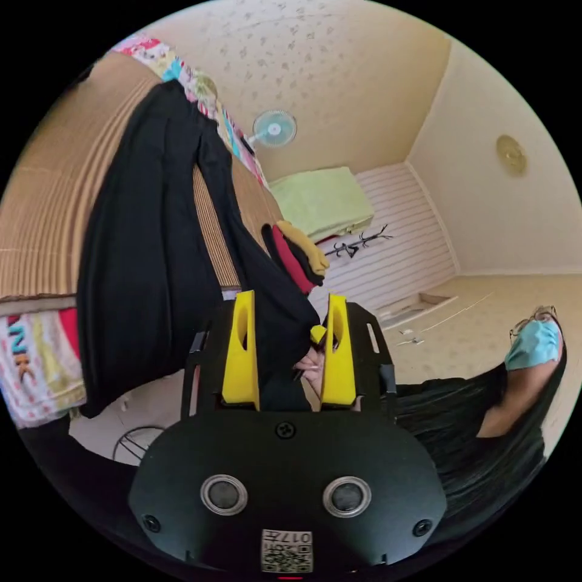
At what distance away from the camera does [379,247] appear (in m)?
2.639

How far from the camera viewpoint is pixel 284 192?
218.1 centimetres

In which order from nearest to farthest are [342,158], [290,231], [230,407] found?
1. [230,407]
2. [290,231]
3. [342,158]

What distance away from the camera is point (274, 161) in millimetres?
1771

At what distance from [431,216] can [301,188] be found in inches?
98.48

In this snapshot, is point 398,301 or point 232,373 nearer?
point 232,373

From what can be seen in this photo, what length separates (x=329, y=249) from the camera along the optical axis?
107.95 inches

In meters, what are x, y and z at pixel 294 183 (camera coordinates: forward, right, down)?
(2.160, 0.019, -1.645)

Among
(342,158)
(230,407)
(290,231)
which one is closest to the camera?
(230,407)

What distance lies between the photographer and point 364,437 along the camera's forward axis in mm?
43

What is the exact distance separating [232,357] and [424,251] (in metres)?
3.511

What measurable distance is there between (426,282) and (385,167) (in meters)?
2.280

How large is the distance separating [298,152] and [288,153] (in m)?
0.146

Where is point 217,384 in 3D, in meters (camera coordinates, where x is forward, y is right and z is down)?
(0.065, -0.032, 0.037)

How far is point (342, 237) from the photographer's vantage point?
8.854 feet

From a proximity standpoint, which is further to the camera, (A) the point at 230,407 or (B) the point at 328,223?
(B) the point at 328,223

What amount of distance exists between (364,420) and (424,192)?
3970 millimetres

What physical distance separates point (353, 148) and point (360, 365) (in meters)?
2.971

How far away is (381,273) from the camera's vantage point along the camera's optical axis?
2697 mm

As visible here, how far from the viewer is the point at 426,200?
93.21 inches

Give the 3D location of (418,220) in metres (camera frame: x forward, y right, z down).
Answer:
(2.446, 2.289, -1.404)

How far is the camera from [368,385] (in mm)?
66

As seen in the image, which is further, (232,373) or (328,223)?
(328,223)
